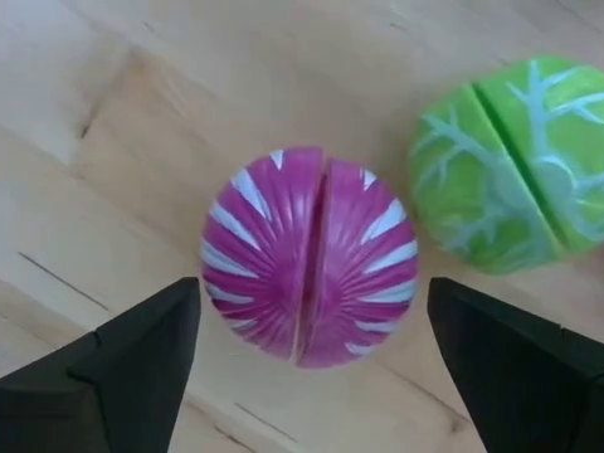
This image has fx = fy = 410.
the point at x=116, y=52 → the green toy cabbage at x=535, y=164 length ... 113 millimetres
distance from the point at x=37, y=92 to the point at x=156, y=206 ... 49 millimetres
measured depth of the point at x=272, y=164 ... 91 millimetres
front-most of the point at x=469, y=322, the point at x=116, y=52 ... the point at x=469, y=322
